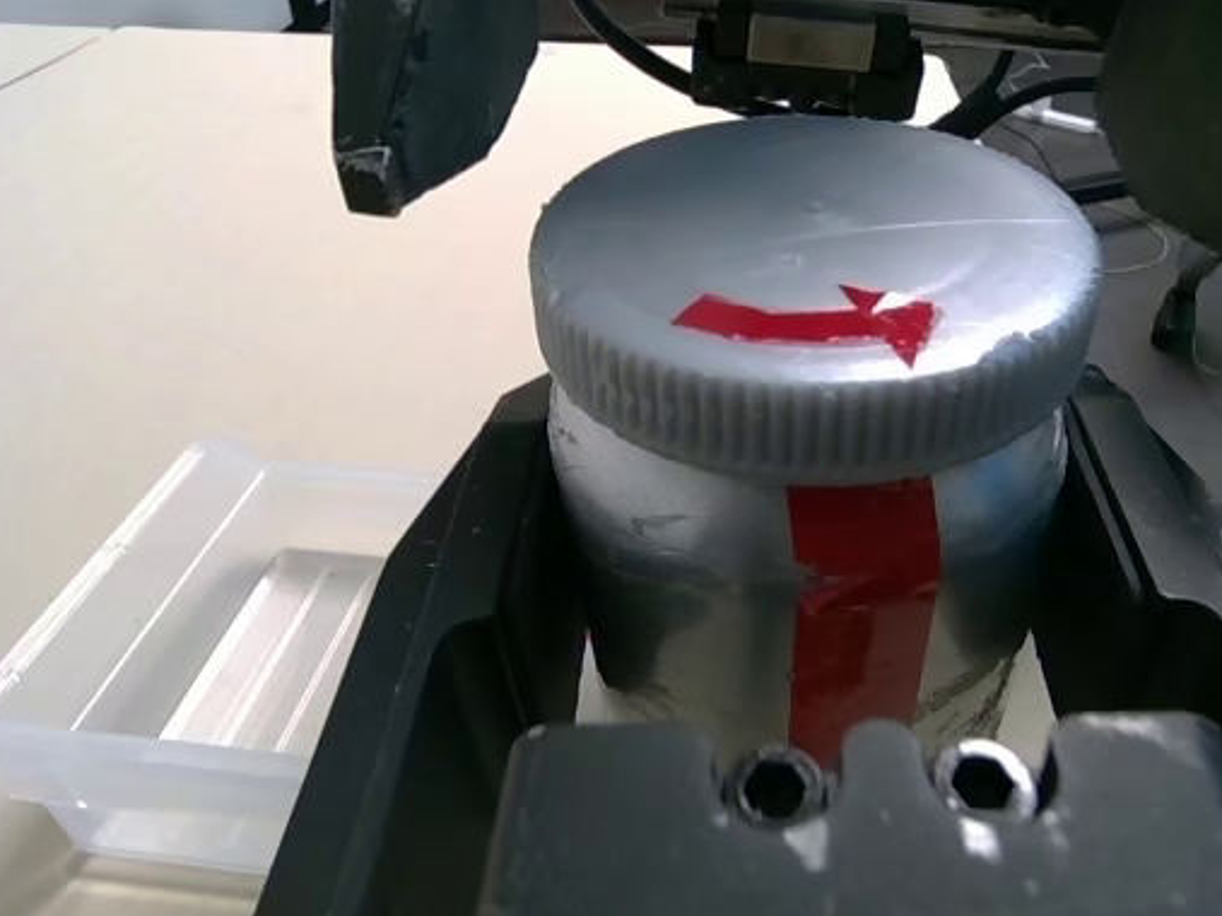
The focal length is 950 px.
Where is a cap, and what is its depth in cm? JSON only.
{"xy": [801, 297], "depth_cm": 8.7}
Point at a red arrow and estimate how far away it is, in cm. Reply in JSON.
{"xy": [907, 321], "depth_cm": 8.4}
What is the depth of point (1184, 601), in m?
0.084
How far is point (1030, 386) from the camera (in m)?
0.084
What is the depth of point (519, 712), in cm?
9.2
